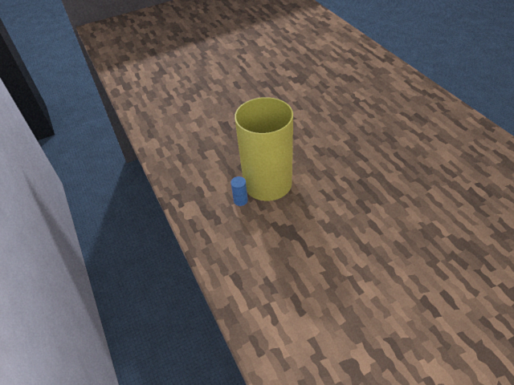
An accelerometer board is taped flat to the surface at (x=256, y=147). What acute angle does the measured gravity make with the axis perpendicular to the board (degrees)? 90
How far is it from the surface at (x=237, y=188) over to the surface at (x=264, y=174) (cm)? 6.1
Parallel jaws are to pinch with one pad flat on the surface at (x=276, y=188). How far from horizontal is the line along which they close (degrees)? 1
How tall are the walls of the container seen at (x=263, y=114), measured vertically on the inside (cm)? 17.3
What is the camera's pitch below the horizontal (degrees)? 48
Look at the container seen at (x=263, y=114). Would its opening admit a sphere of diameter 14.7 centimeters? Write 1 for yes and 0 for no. 0
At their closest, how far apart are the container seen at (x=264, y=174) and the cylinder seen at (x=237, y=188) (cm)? 0.7
